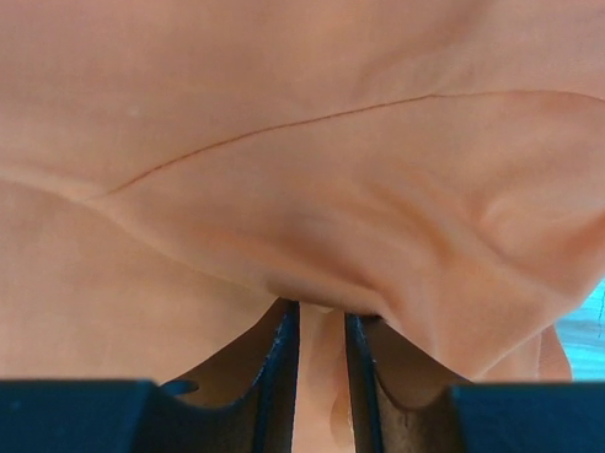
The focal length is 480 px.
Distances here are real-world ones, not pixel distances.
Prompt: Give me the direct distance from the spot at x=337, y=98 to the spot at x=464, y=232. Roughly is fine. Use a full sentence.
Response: Taking depth into account, the spot at x=337, y=98 and the spot at x=464, y=232 are 64mm apart.

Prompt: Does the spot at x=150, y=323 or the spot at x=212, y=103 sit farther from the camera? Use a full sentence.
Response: When the spot at x=150, y=323 and the spot at x=212, y=103 are compared by camera distance, the farther is the spot at x=150, y=323.

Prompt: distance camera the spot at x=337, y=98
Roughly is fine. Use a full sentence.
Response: Seen from the camera, the spot at x=337, y=98 lies at a depth of 131mm.

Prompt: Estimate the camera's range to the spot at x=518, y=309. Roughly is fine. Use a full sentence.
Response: The range from the camera to the spot at x=518, y=309 is 171mm.

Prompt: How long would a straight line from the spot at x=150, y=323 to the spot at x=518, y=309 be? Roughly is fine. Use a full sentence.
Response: The vector from the spot at x=150, y=323 to the spot at x=518, y=309 has a length of 128mm.

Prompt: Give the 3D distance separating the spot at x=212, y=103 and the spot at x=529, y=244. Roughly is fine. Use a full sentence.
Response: Between the spot at x=212, y=103 and the spot at x=529, y=244, the distance is 121mm.

